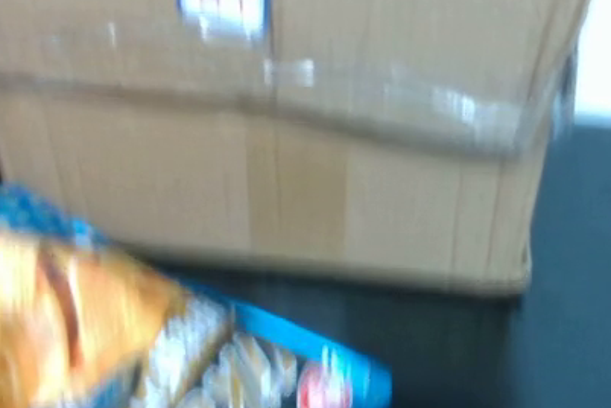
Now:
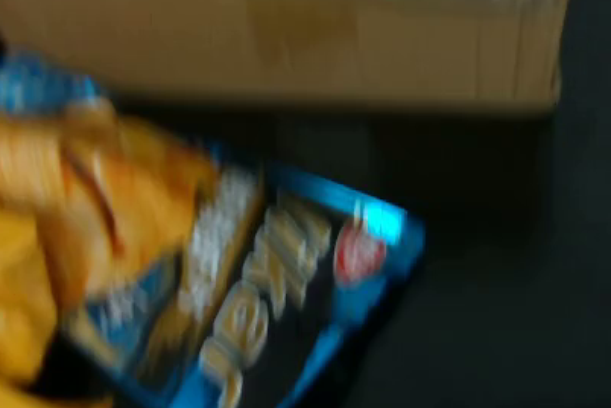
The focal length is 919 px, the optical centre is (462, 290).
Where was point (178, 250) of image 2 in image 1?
[139, 360]
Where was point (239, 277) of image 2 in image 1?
[198, 385]
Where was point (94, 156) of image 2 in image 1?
[71, 263]
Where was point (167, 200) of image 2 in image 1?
[137, 311]
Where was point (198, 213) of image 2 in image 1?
[166, 323]
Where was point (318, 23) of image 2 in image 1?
[311, 175]
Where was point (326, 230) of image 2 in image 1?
[291, 363]
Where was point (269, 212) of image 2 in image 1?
[237, 335]
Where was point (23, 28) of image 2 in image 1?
[22, 162]
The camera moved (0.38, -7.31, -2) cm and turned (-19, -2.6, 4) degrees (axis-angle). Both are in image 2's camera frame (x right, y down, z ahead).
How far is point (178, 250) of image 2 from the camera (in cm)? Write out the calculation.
Same point in image 1: (139, 360)
Lens distortion: small
Corrected for the turn = (139, 360) rotated by (19, 2.6, -4) degrees = (173, 73)
Shift in y = 73 − 250 = -177 px
Pixels from centre = 73 − 290 = -217 px
Depth = (focal length × move down − pixels from centre × move ahead) ÷ shift = (919 × (-7.31) − (-217) × (-2)) ÷ (-177) = (-6717.89 − 434) ÷ (-177) = -7151.89 ÷ (-177) = 40.4 cm
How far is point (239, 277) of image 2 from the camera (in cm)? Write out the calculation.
Same point in image 1: (198, 385)
Lens distortion: small
Corrected for the turn = (198, 385) rotated by (19, 2.6, -4) degrees = (235, 94)
Shift in y = 94 − 277 = -183 px
Pixels from centre = 94 − 290 = -196 px
Depth = (focal length × move down − pixels from centre × move ahead) ÷ shift = (919 × (-7.31) − (-196) × (-2)) ÷ (-183) = (-6717.89 − 392) ÷ (-183) = -7109.89 ÷ (-183) = 38.9 cm
